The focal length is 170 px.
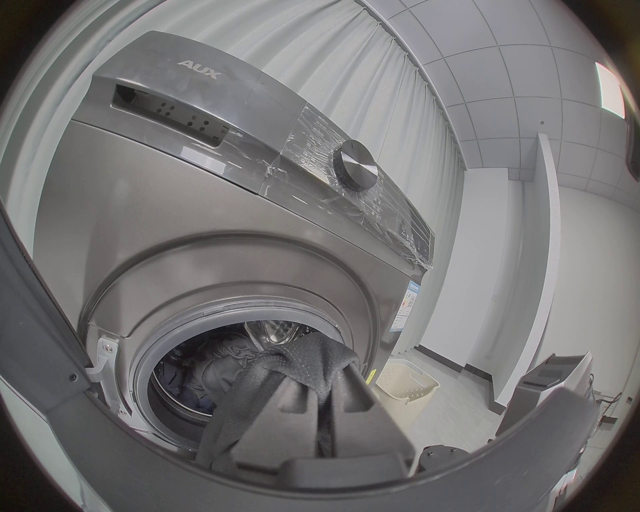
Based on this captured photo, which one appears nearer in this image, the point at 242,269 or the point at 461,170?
the point at 242,269

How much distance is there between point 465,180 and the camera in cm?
211.6

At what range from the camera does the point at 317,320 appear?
210mm

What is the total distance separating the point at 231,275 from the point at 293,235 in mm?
72

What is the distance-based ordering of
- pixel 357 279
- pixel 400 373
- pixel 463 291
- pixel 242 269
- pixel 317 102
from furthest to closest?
pixel 463 291
pixel 400 373
pixel 317 102
pixel 357 279
pixel 242 269

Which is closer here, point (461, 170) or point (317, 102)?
point (317, 102)

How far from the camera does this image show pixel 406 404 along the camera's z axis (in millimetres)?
461

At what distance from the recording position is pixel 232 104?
0.106 metres

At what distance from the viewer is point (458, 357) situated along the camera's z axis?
5.228 ft

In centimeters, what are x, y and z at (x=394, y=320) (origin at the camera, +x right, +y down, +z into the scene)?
(14.8, 13.1, 31.6)

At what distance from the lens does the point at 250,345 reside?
395mm

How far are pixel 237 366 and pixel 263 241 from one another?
12.44 inches

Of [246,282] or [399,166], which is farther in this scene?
[399,166]

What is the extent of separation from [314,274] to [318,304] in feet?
0.138

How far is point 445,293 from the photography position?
197.5 centimetres

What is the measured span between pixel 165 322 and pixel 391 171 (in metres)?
1.224

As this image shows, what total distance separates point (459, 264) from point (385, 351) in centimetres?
236.5

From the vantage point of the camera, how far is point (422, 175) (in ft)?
4.082

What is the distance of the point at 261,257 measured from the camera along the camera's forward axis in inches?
6.53

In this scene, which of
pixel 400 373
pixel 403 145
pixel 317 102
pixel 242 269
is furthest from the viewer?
pixel 403 145

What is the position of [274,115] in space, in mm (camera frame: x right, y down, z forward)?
(-41, -128, 130)

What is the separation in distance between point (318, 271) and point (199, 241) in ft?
0.423

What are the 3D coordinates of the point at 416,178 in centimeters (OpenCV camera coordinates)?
(75.7, -60.0, 118.9)
